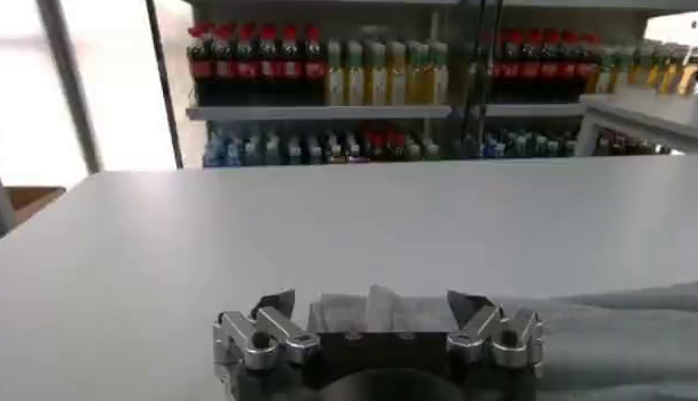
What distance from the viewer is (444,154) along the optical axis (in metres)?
1.407

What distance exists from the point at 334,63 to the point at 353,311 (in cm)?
110.6

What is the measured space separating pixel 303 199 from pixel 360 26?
1.274 m

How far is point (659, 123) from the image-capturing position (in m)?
0.936

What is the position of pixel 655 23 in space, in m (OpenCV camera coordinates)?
(1.316, -0.761, 1.611)

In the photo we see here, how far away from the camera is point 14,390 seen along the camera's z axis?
217 millimetres

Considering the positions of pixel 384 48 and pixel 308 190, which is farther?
pixel 384 48

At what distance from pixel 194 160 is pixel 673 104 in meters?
1.846

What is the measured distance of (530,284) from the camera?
31.5 cm

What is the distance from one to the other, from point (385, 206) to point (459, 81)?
97.0 centimetres

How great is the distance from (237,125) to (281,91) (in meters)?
0.324

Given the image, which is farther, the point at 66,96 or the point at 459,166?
the point at 66,96

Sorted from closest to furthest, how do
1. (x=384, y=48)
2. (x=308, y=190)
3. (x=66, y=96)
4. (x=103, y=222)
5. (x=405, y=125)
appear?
1. (x=103, y=222)
2. (x=308, y=190)
3. (x=384, y=48)
4. (x=405, y=125)
5. (x=66, y=96)

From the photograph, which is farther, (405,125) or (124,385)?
(405,125)

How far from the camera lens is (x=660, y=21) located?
159.0cm

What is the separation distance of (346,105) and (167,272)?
1.052 metres

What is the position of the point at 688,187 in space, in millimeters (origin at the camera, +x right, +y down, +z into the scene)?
(468, -18, 513)

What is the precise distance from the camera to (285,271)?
1.070ft

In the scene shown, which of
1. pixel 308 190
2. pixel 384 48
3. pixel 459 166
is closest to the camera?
pixel 308 190

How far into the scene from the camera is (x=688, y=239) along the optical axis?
0.387 m

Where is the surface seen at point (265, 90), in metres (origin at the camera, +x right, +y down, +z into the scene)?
(-0.275, -0.363, 1.247)

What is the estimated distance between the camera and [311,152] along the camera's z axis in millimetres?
1338

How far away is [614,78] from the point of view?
1.363 m
